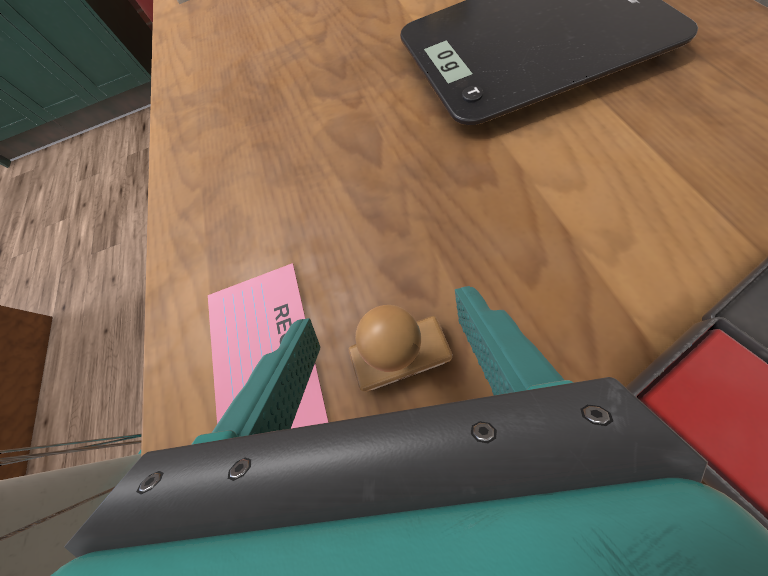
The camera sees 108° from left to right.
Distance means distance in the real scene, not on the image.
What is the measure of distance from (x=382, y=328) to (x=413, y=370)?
6.3 cm

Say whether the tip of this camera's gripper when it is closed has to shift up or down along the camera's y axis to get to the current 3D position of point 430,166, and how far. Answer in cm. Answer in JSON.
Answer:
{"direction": "up", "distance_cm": 12.5}

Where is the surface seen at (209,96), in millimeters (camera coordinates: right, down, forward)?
(-213, -234, 341)

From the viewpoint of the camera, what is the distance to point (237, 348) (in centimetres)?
21.0

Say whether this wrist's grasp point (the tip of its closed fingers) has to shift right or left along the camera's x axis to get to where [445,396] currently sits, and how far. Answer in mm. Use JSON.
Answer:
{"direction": "right", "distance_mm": 39}

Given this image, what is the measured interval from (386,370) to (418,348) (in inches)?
0.70

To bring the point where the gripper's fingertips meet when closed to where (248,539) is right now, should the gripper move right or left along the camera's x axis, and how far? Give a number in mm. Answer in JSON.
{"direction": "left", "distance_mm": 22}

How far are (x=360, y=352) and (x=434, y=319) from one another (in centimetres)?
6.9

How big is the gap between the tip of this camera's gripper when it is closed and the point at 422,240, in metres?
0.094

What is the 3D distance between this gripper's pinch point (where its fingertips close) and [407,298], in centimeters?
5.8

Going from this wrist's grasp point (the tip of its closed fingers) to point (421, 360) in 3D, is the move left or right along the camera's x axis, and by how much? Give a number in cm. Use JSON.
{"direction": "right", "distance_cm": 2.3}

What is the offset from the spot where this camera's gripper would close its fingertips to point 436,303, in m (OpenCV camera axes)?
(0.038, -0.006, 0.050)

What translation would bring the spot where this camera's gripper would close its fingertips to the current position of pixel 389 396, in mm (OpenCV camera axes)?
(3, 54, 32)

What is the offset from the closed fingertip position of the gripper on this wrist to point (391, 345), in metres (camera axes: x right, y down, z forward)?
(0.003, 0.008, -0.031)

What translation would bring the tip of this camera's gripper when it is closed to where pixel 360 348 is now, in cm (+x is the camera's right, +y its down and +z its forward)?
(-1.1, 1.0, -2.5)

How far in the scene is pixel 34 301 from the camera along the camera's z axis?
1.493 m

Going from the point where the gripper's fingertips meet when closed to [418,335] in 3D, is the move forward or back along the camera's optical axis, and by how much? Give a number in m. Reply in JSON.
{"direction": "back", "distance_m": 0.024}

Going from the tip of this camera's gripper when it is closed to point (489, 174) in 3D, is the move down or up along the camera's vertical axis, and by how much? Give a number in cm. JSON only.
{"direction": "up", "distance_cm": 11.3}

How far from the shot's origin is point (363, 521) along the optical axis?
0.045m

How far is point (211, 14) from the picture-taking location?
0.419m
